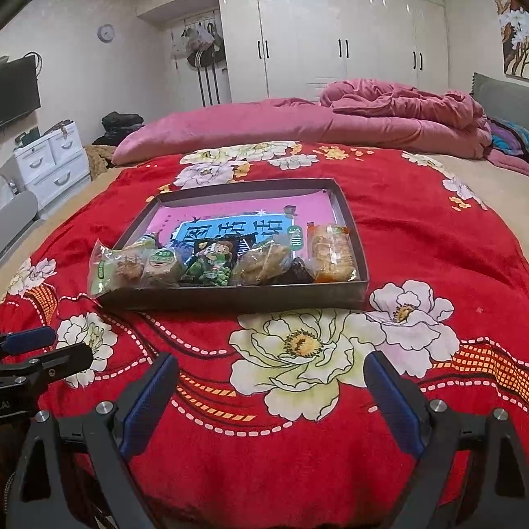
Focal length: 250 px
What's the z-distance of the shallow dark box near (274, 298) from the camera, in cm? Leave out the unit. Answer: 22.2
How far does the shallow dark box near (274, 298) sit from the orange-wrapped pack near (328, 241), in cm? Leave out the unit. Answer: 8.7
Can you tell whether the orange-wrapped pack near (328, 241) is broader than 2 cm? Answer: yes
